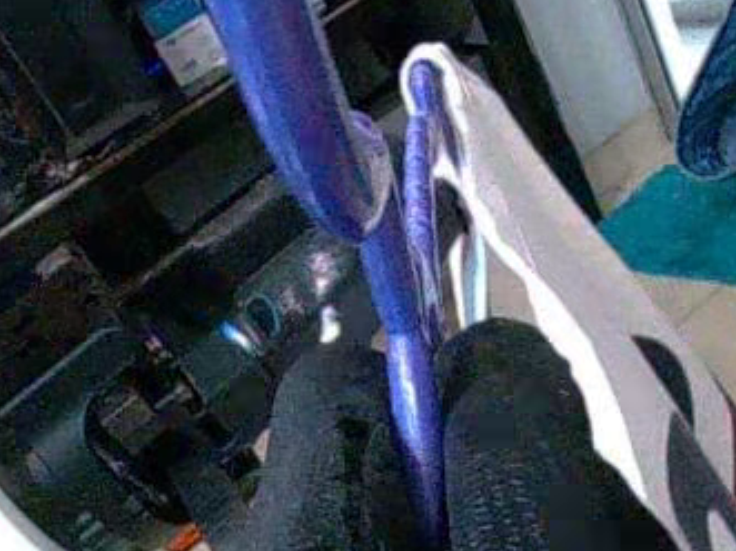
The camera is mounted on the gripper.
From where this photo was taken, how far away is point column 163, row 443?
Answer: Depth: 18.3 centimetres.
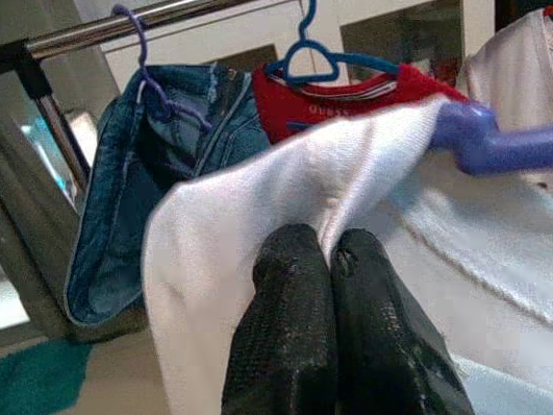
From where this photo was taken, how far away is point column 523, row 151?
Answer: Depth: 10.1 centimetres.
